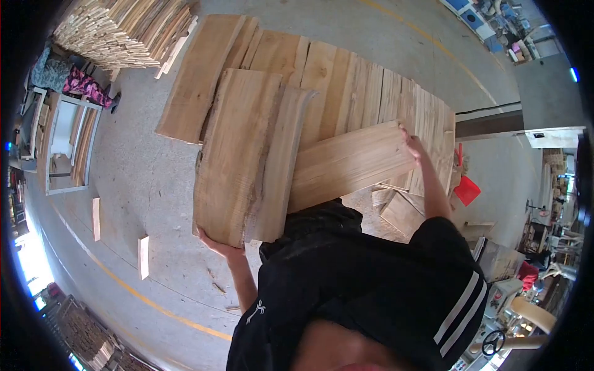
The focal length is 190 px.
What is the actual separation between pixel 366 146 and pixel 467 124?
1326 mm

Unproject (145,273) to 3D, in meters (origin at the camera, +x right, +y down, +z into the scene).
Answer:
(-1.559, 0.949, 1.230)

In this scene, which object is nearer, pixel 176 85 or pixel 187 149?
pixel 176 85

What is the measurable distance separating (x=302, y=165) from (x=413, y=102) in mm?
561

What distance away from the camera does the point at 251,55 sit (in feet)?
1.784

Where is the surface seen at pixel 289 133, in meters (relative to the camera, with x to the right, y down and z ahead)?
(-0.034, -0.125, 0.527)

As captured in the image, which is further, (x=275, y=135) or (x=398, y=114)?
(x=398, y=114)

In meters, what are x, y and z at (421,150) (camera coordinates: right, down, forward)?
(0.365, -0.085, 0.490)

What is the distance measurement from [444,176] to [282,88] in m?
0.815

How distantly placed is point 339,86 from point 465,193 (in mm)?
1845

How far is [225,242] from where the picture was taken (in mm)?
459

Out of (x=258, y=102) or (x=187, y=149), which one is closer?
(x=258, y=102)

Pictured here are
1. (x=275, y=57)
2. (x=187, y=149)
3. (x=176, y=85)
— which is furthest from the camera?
(x=187, y=149)

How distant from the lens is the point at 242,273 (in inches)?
17.13

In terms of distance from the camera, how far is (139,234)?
1.321m

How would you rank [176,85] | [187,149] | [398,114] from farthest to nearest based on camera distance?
[187,149]
[398,114]
[176,85]

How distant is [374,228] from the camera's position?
1.491 meters

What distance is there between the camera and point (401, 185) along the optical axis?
683mm

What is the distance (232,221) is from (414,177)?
2.238 ft

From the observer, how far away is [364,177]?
0.571m

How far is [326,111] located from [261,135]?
0.256 meters

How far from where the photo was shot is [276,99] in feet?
1.508

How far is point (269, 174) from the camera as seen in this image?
1.738ft
